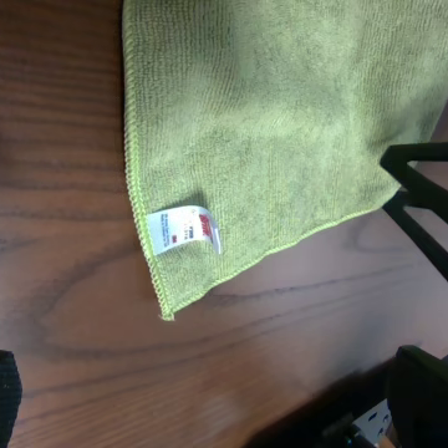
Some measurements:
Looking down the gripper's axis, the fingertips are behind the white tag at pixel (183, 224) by 10.4 cm.
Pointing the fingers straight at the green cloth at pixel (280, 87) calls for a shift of 4.2 cm right and 4.5 cm up.
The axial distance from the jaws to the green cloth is 14.0 cm.
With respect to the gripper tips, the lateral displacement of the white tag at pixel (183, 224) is 0.6 cm left.
